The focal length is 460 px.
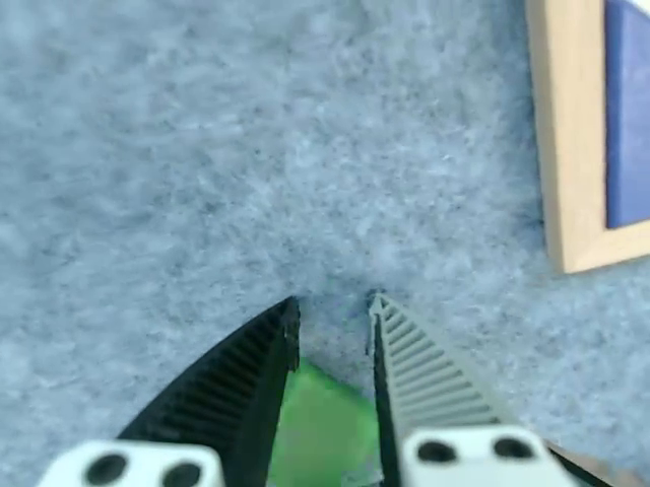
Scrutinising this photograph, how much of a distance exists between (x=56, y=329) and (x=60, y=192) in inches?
1.61

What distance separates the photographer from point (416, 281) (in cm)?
11.7

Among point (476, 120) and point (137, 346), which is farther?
point (137, 346)

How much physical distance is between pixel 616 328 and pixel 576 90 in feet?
0.228

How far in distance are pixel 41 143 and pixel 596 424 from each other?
0.564 ft

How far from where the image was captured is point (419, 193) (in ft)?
0.345

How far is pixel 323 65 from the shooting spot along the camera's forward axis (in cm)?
9.1

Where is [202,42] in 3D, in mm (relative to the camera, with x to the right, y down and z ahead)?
(-23, -39, 89)

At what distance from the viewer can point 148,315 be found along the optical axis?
0.121 metres

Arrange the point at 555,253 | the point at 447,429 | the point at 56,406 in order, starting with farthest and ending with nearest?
1. the point at 56,406
2. the point at 555,253
3. the point at 447,429

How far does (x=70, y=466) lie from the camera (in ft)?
0.232

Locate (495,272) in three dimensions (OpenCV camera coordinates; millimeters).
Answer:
(43, 7, 116)

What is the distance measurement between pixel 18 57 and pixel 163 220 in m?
0.042

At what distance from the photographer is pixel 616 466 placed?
0.155m

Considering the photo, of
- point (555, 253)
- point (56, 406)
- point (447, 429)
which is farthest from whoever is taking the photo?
point (56, 406)

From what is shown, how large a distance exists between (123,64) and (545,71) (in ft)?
0.272

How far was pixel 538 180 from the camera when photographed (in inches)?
4.09

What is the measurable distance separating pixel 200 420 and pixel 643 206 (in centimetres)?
10.7

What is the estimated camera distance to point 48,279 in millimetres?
115

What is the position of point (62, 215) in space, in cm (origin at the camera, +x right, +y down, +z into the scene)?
(-6.0, -0.6, 10.6)

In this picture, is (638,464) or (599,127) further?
(638,464)

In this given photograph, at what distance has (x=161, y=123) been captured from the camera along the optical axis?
96 mm

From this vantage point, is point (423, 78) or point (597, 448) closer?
point (423, 78)
